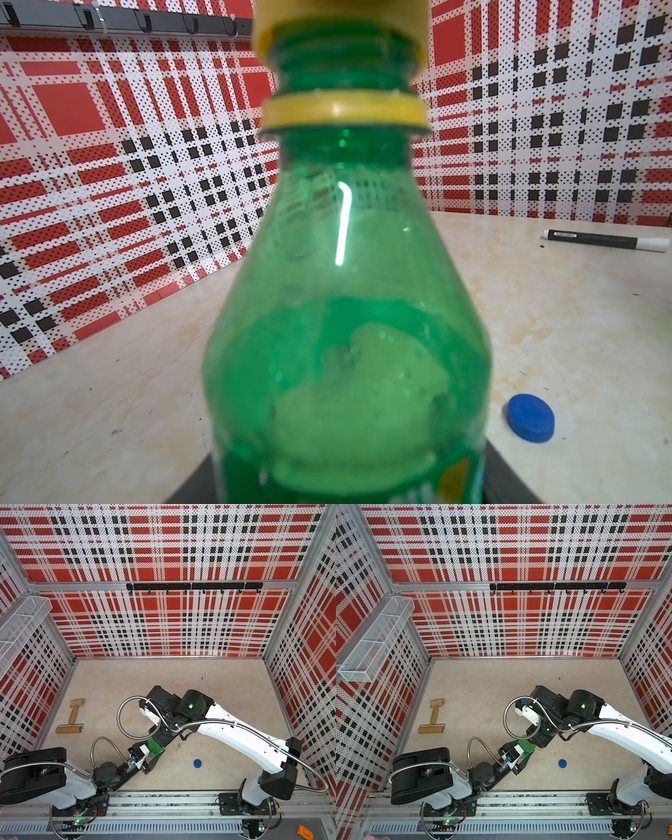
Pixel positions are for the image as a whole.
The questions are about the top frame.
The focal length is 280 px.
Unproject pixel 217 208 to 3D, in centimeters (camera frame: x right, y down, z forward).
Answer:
(-28.1, -9.8, 70.2)

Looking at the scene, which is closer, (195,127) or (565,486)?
(565,486)

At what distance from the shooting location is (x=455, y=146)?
0.651m

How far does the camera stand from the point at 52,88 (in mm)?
476

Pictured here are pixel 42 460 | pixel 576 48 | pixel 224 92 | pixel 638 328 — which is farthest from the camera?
pixel 224 92

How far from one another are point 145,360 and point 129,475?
17.5 cm

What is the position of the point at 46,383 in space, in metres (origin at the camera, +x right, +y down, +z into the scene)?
(-0.412, 0.175, 0.431)

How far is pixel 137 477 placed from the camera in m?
0.269

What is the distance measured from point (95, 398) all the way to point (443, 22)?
0.832m

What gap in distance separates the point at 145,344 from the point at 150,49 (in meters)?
0.503

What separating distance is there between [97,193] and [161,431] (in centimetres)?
44.1

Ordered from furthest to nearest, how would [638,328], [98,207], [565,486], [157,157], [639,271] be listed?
[157,157] → [98,207] → [639,271] → [638,328] → [565,486]

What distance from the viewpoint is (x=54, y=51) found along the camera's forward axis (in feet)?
1.538

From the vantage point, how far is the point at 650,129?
1.394 feet

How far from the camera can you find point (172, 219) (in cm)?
63.8

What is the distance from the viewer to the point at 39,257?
50.6 centimetres

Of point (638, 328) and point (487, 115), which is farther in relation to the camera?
point (487, 115)

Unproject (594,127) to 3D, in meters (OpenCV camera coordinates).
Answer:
(0.457, -0.205, 0.470)

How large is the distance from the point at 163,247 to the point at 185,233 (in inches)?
2.17

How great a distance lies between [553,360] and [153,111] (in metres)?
0.741

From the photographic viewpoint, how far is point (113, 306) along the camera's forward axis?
1.940 feet

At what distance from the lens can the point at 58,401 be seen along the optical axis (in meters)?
0.390

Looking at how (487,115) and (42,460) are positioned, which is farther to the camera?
(487,115)
